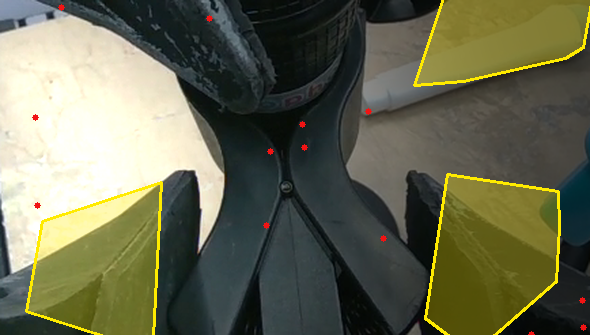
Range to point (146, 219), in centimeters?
About 10.9 cm
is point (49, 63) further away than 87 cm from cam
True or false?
False
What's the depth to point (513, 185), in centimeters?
About 43.8 cm
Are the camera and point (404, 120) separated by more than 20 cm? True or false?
True
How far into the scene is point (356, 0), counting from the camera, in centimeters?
About 11.1 cm
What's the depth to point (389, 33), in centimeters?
About 57.0 cm
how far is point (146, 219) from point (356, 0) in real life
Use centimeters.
About 5.7 cm
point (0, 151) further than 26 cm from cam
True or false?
True
